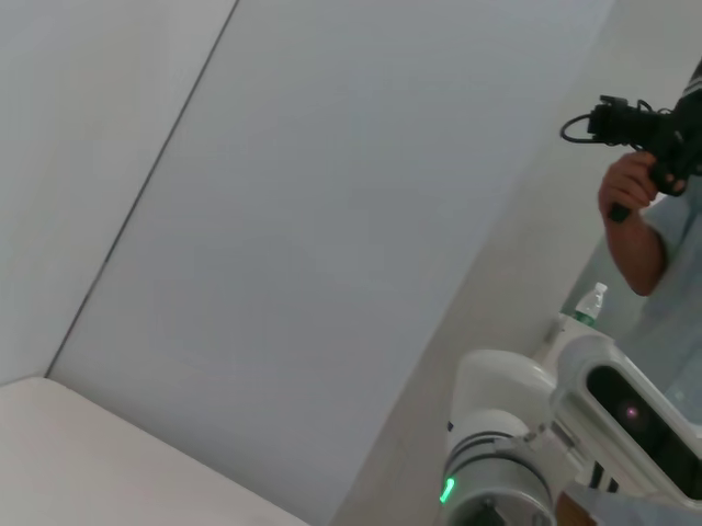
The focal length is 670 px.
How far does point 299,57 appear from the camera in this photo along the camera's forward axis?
0.74 metres

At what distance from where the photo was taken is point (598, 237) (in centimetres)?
159.9

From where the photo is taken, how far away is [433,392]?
64.58 inches

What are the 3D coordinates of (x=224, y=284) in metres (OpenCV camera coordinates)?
(-0.140, 0.021, 0.782)

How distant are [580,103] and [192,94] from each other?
1.07 meters

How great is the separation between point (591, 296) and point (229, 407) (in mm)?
1217

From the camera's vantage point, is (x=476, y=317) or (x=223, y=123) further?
(x=476, y=317)

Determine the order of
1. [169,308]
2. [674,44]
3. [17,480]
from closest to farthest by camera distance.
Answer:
[17,480], [169,308], [674,44]

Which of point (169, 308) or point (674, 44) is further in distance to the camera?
point (674, 44)

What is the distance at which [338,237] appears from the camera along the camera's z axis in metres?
0.77

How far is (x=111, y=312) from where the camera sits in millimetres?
787

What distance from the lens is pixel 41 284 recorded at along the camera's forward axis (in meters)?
0.69

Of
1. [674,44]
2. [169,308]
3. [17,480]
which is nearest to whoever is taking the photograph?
[17,480]

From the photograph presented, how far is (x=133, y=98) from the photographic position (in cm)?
65.9

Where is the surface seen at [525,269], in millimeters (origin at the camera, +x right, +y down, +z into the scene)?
(438, 7, 1611)

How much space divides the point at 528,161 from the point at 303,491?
47.1 cm

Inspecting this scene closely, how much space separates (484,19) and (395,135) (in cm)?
15.5

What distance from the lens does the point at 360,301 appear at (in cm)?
78.2

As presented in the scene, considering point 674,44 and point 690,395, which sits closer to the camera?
point 690,395

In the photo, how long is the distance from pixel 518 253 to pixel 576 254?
0.14 meters

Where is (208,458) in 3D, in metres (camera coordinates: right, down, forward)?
(-0.162, 0.232, 0.808)

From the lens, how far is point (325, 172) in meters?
0.76

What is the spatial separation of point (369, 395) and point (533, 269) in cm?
93.2
